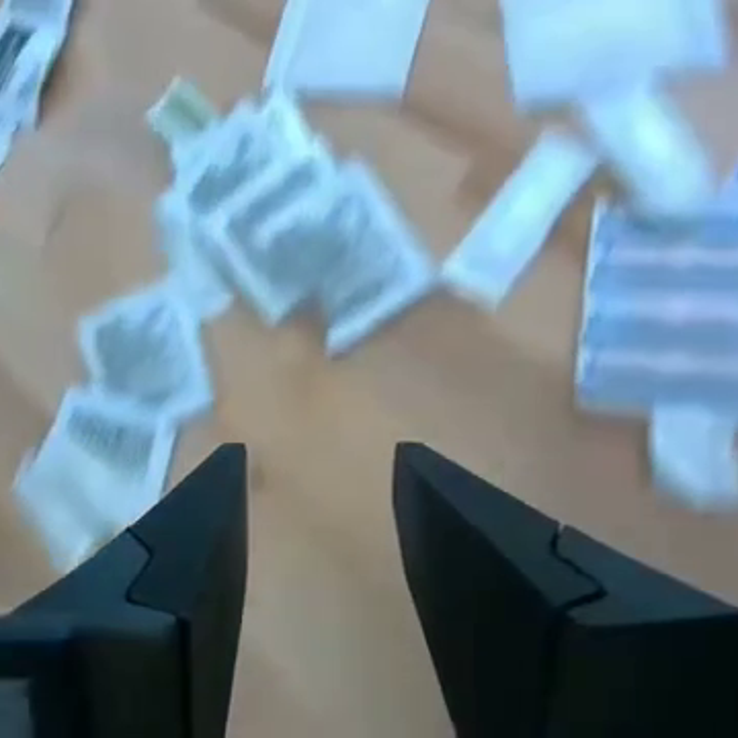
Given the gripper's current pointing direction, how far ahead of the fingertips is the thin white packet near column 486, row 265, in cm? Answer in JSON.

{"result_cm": 12.3}

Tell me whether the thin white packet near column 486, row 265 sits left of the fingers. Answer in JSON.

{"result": false}

